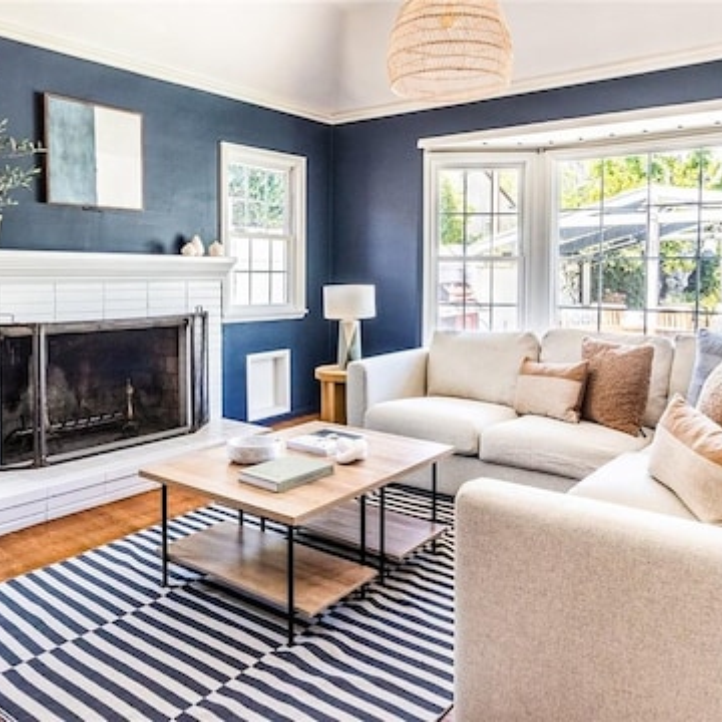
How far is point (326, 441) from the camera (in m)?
2.92
